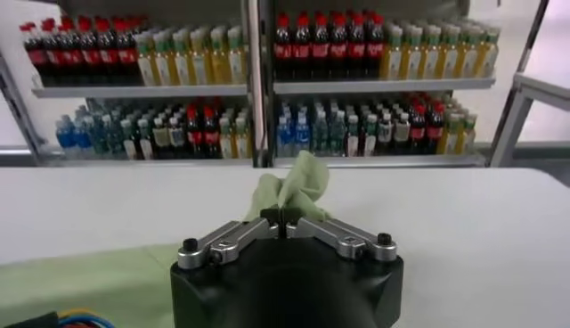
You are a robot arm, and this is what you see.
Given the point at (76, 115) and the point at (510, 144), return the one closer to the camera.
the point at (510, 144)
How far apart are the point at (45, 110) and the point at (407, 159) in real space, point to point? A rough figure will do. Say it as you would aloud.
one hundred seventy-six centimetres
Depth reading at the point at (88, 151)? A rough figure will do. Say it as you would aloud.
one hundred thirty-two centimetres
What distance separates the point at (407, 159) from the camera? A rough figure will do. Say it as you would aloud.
one hundred twenty-nine centimetres
